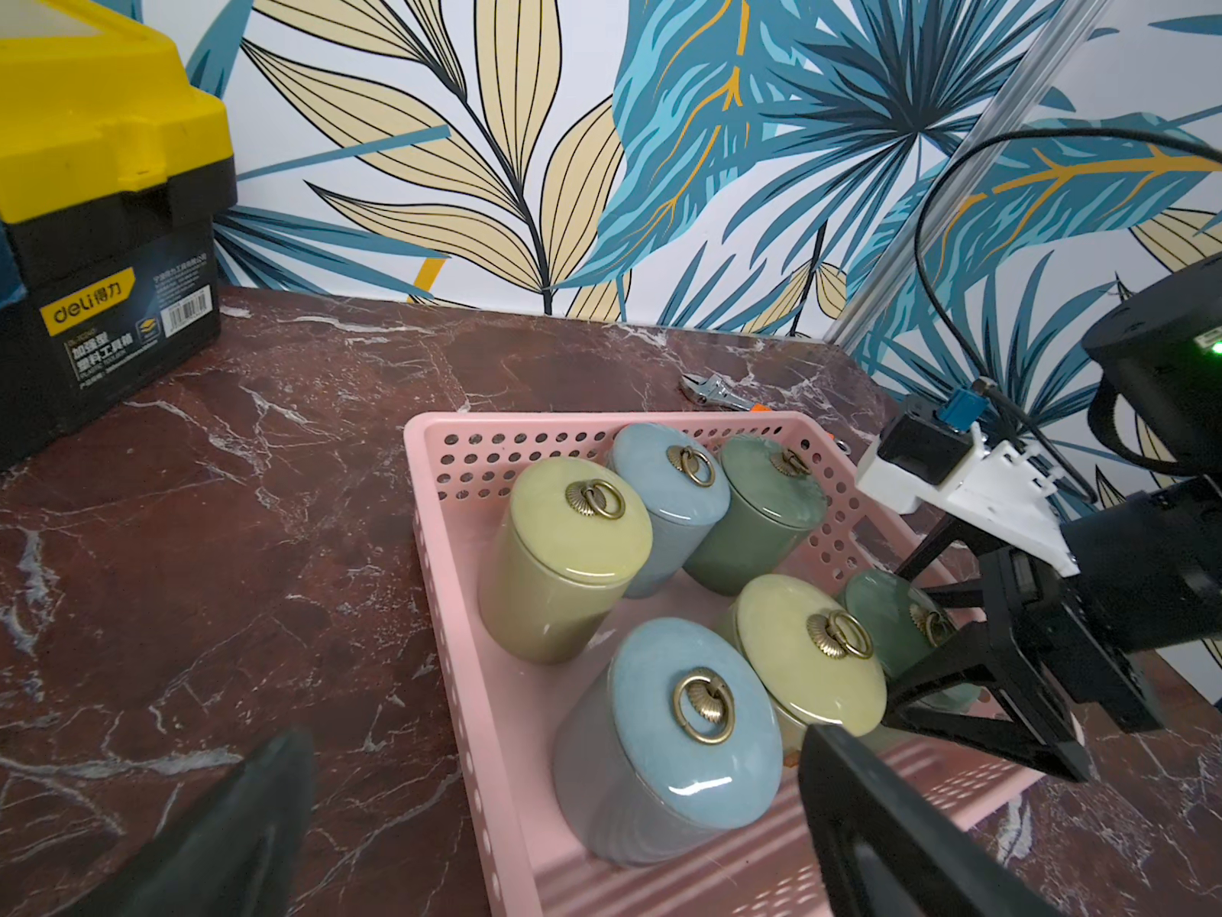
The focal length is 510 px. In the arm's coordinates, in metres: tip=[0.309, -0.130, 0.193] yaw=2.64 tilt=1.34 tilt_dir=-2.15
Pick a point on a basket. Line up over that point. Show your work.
Basket: at (460, 451)
Where the gripper would land: below the picture
Error right in the picture: about -0.022 m
Error up in the picture: about 0.198 m
Picture right, in the arm's axes = (cos(yaw), sin(yaw)) = (cos(2.64), sin(2.64)) = (-0.877, 0.481)
Picture up, in the arm's axes = (-sin(yaw), cos(yaw)) = (-0.481, -0.877)
Move = error right * picture right + error up * picture up = -0.022 * (-0.877, 0.481) + 0.198 * (-0.481, -0.877) = (-0.076, -0.184) m
Goal = tip + move = (0.309, -0.130) + (-0.076, -0.184) = (0.233, -0.314) m
Length of the move = sqrt((-0.076)^2 + (-0.184)^2) = 0.199 m
Lined up before the move (within 0.02 m)? 0.199 >= 0.02, so no
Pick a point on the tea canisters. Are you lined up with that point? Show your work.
Tea canisters: at (689, 763)
Where the gripper would land: below the picture
Error right in the picture: about 0.083 m
Error up in the picture: about 0.036 m
Picture right, in the arm's axes = (cos(yaw), sin(yaw)) = (cos(2.64), sin(2.64)) = (-0.877, 0.481)
Picture up, in the arm's axes = (-sin(yaw), cos(yaw)) = (-0.481, -0.877)
Move = error right * picture right + error up * picture up = 0.083 * (-0.877, 0.481) + 0.036 * (-0.481, -0.877) = (-0.090, 0.008) m
Goal = tip + move = (0.309, -0.130) + (-0.090, 0.008) = (0.219, -0.122) m
Length of the move = sqrt((-0.090)^2 + 0.008^2) = 0.090 m
Lined up (within 0.02 m)? 0.090 >= 0.02, so no
